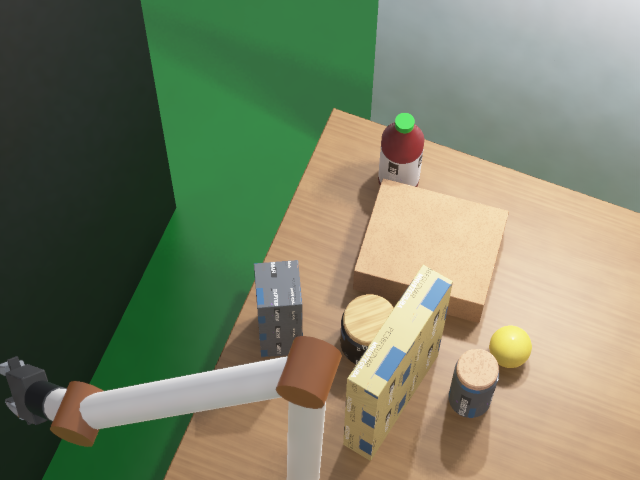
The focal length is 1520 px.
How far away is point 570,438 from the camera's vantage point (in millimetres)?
2370

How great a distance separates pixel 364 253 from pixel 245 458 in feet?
1.227

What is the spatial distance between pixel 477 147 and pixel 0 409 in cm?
108.4

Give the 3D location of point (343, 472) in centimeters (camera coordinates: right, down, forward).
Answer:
(3.6, 35.8, 234.4)

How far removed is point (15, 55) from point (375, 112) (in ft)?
3.571

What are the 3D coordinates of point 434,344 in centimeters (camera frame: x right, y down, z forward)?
(17.5, 16.0, 232.8)

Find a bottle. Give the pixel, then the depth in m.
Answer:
(401,151), 2.428 m

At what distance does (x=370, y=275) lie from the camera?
2.413 meters

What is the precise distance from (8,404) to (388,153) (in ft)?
2.445

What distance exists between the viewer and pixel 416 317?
2147mm

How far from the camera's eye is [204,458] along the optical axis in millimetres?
2353

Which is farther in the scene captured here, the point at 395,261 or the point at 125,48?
the point at 125,48

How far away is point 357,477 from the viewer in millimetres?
2341

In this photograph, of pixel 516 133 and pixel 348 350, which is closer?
pixel 348 350

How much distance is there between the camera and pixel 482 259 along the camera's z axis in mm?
2424

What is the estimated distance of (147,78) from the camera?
277.4cm

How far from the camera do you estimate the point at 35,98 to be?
2.284 m

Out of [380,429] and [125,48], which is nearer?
[380,429]
